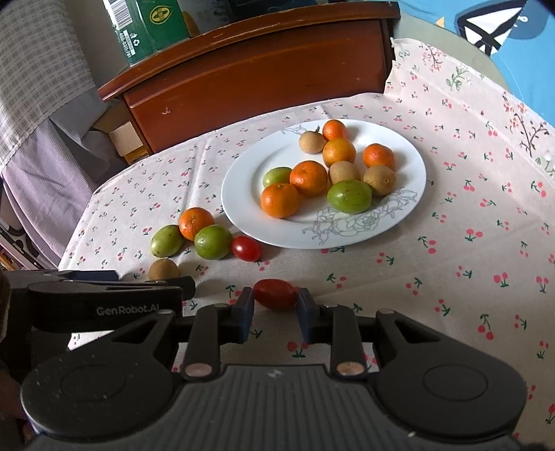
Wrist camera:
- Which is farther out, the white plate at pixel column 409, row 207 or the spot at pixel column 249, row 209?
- the spot at pixel column 249, row 209
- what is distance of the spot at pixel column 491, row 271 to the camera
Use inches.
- 5.3 in
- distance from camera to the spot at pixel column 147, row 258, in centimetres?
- 24.3 cm
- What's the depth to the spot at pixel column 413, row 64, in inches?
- 10.5 in
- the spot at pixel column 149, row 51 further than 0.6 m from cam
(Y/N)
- N
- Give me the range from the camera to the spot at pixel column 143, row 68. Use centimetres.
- 29.1 cm
